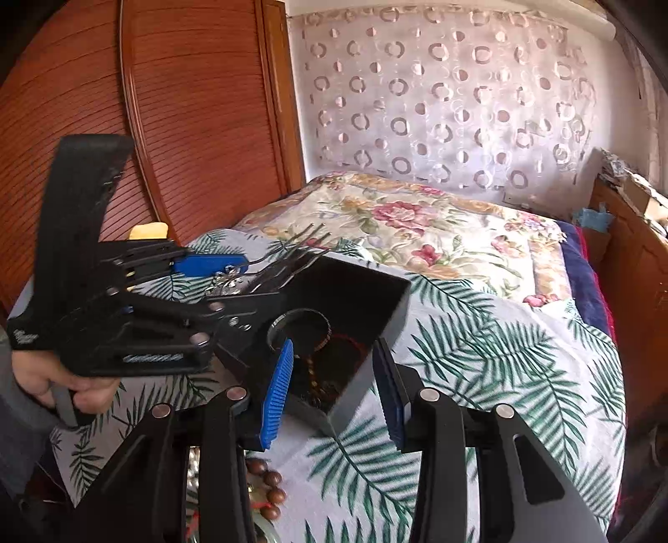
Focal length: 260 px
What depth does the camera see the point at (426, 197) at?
115.6 cm
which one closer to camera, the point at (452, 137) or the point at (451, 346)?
the point at (451, 346)
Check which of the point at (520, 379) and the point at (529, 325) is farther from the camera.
the point at (529, 325)
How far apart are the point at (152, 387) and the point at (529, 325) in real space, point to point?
40.2 cm
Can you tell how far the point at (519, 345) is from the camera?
19.7 cm
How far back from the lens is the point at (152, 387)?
20.2 cm
